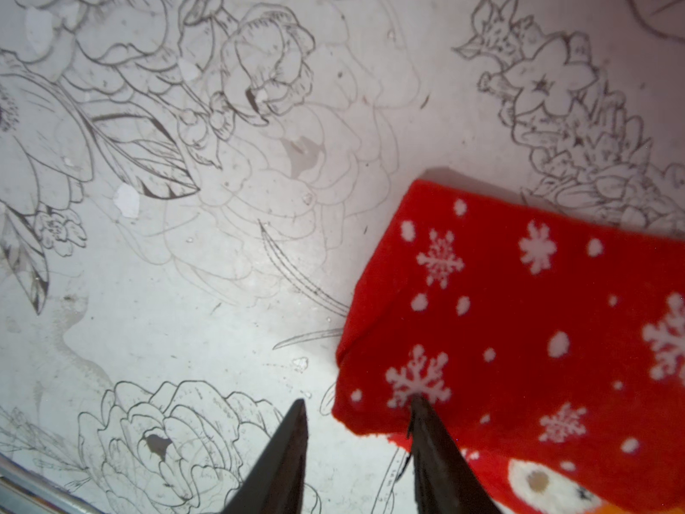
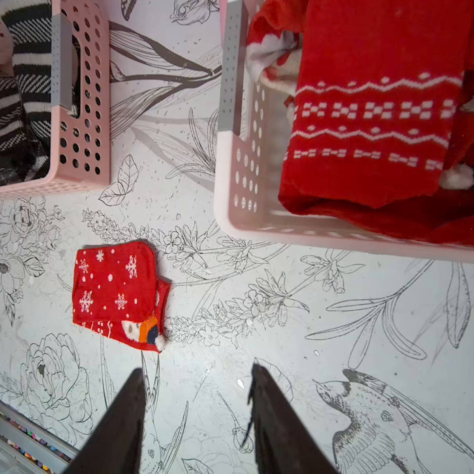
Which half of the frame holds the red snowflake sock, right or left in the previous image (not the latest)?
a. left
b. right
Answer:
b
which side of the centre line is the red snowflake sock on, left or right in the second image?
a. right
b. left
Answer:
b
